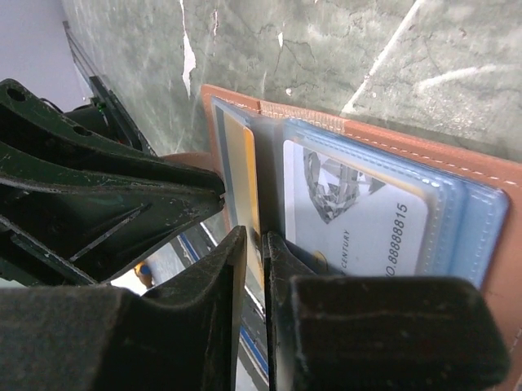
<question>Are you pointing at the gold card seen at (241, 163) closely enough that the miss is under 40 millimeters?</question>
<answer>Yes.</answer>
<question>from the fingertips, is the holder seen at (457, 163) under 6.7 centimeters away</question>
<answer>No.</answer>
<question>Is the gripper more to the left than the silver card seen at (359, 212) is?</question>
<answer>Yes.</answer>
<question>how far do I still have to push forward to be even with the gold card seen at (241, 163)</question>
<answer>Approx. 1.0 inches.</answer>
